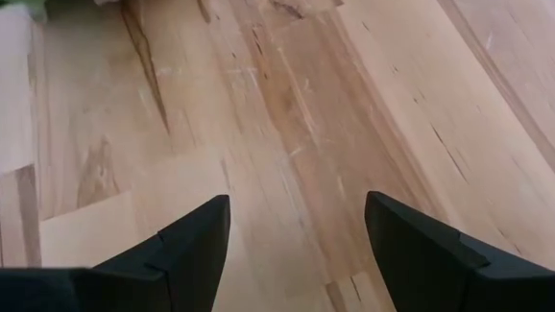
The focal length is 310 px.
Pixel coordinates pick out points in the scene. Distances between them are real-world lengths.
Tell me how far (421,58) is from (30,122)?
0.204 metres

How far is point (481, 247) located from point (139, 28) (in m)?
0.187

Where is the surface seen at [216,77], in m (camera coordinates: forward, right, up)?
(0.159, -0.031, 0.040)

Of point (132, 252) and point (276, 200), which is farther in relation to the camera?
point (276, 200)

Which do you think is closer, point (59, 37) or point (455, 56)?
point (455, 56)

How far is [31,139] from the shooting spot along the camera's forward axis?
15.8 cm

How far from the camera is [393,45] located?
6.14 inches

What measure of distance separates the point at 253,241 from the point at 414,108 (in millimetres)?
95

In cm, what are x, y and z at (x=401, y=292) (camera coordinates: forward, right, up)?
(8.5, 3.4, -3.7)

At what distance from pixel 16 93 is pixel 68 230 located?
0.290 ft

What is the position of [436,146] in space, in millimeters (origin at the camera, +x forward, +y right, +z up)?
(138, 70, 4)

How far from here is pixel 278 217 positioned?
0.439ft

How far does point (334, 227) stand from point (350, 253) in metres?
0.012

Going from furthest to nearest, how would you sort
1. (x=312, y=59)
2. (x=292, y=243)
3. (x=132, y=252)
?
(x=312, y=59) → (x=292, y=243) → (x=132, y=252)

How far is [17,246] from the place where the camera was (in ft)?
0.459

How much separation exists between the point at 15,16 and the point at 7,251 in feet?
0.467

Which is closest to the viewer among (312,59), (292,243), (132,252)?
(132,252)

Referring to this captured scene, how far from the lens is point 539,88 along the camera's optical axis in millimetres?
142

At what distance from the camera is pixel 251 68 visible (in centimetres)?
15.9

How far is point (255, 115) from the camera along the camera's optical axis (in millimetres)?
150

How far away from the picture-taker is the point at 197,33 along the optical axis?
169 millimetres

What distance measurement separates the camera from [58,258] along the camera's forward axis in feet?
0.447
